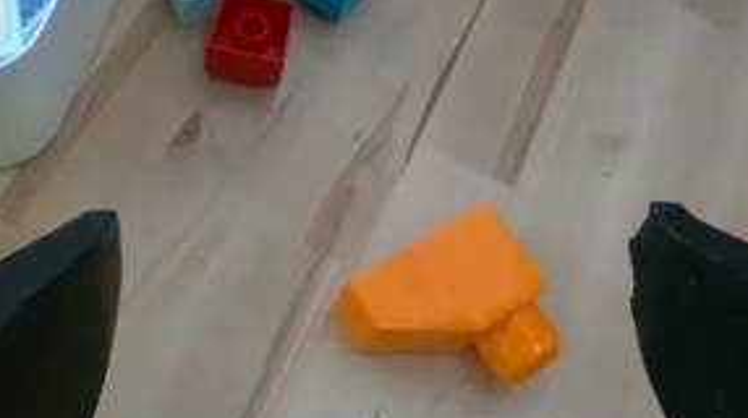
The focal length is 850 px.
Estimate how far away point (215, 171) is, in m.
0.335
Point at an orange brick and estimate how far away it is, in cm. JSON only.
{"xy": [440, 291], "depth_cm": 28.9}
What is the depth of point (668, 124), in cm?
37.4
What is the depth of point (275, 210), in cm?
32.9
